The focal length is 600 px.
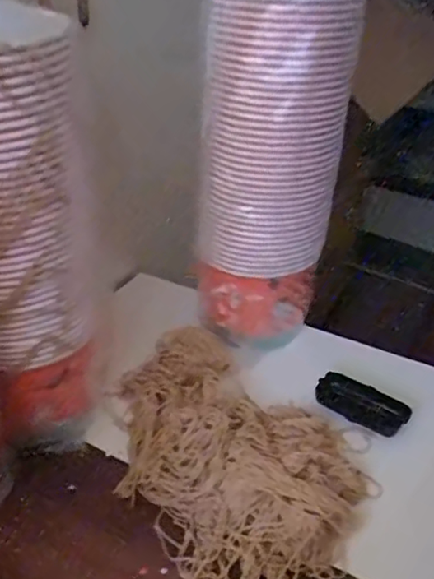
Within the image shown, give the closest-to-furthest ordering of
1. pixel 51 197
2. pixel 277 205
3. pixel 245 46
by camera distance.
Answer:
pixel 51 197, pixel 245 46, pixel 277 205

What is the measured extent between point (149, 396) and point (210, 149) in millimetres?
301

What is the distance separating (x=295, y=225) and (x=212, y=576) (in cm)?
42.9

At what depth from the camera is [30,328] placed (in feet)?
1.88

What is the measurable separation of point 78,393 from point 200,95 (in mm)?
366

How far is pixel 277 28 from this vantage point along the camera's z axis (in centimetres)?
62.8

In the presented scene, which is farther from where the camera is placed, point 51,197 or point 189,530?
point 189,530

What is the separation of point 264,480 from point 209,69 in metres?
0.44

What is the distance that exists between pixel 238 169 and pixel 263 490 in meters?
0.38

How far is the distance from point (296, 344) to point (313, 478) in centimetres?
26.7

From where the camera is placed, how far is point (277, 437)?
654mm

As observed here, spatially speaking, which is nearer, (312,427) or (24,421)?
(24,421)

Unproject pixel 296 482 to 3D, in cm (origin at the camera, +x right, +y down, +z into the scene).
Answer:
(7.9, 19.2, 59.0)

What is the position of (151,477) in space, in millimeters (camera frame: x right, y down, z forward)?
(-69, 197, 613)

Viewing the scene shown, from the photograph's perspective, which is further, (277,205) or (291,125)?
(277,205)

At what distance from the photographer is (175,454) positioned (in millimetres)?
620

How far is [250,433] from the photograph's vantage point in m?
0.64

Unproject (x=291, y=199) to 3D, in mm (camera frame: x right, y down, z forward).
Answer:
(90, -110, 741)

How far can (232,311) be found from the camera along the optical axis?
0.79 meters

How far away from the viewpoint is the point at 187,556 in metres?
0.56

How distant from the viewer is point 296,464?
61.5 cm

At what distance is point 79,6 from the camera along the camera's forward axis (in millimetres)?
690

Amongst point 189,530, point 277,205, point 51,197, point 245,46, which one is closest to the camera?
point 51,197
